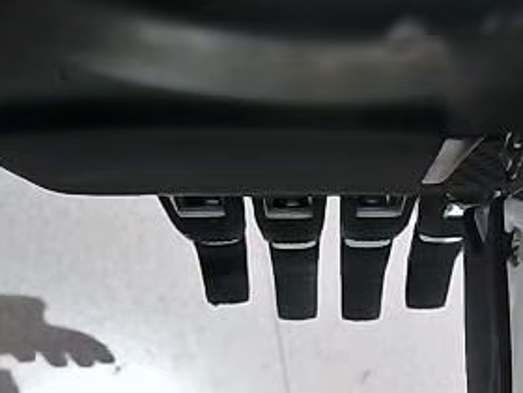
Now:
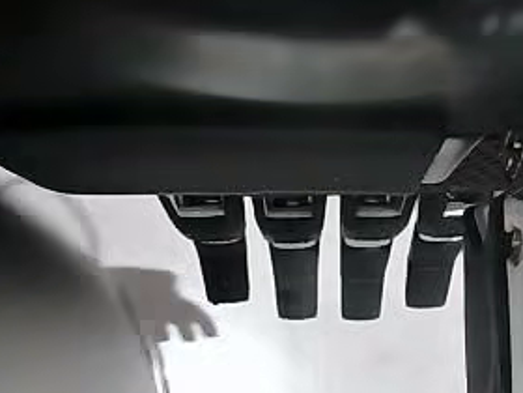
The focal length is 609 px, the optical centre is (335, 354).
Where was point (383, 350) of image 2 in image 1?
[373, 364]
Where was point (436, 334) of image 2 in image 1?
[416, 342]
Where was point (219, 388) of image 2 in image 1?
out of view
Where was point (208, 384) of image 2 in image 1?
out of view
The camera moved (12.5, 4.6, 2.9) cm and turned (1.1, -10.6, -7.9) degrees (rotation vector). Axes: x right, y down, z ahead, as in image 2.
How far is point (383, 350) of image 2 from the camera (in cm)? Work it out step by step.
Match in image 1: (373, 364)
Lens distortion: small
Corrected for the turn = (373, 364) rotated by (-1.1, 10.6, 7.9) degrees = (486, 389)
Parallax in x = 486 − 383 = 103 px
Pixels from centre = 486 − 335 = 151 px
Depth = (focal length × move right − pixels from centre × move ahead) / parallax = (609 × 12.5 − 151 × 2.9) / 103 = (7612.5 − 437.9) / 103 = 7174.6 / 103 = 69.7 cm
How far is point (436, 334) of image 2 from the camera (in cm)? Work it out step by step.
Match in image 1: (416, 342)
Lens distortion: small
Corrected for the turn = (416, 342) rotated by (-1.1, 10.6, 7.9) degrees = (535, 373)
Parallax in x = 535 − 436 = 99 px
Pixels from centre = 535 − 335 = 200 px
Depth = (focal length × move right − pixels from centre × move ahead) / parallax = (609 × 12.5 − 200 × 2.9) / 99 = (7612.5 − 580) / 99 = 7032.5 / 99 = 71.0 cm
